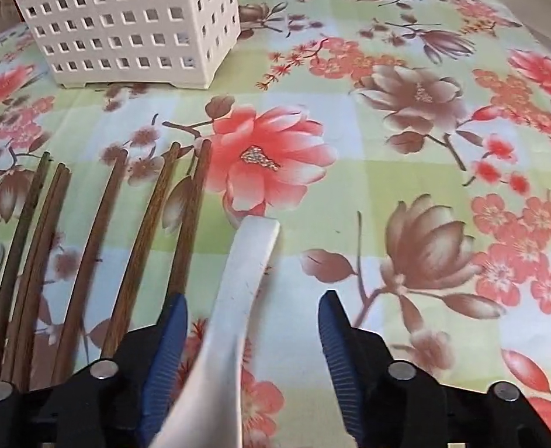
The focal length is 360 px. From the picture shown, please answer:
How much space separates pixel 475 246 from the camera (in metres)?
0.157

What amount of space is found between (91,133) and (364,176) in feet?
0.571

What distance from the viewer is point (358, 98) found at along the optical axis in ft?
0.713

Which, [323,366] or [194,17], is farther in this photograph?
[194,17]

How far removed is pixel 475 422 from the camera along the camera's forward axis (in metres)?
0.066

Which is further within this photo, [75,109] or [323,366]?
[75,109]

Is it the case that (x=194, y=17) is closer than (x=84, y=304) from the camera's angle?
No

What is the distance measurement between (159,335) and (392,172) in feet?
0.469

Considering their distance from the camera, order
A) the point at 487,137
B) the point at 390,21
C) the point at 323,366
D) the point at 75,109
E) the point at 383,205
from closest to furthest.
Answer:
the point at 323,366 → the point at 383,205 → the point at 487,137 → the point at 75,109 → the point at 390,21

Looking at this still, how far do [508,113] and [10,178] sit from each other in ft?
1.146

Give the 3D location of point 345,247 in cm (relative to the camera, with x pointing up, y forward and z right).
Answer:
(-1.1, 16.0, 3.1)

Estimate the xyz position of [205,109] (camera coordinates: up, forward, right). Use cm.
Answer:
(7.2, 21.7, -4.4)

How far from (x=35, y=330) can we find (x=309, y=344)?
0.420 ft

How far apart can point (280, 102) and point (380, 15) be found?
0.553ft

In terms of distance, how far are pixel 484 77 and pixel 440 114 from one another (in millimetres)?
78

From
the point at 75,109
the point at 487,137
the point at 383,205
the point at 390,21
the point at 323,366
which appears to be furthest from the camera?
the point at 390,21

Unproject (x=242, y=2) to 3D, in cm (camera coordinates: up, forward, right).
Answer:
(22.0, 31.0, -3.0)

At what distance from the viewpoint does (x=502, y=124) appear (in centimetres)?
20.4

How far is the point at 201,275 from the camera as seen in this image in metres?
0.155

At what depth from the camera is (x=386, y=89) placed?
8.74 inches

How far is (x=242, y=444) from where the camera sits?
0.115m

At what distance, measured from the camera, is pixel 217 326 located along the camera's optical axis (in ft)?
0.420

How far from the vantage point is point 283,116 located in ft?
0.687
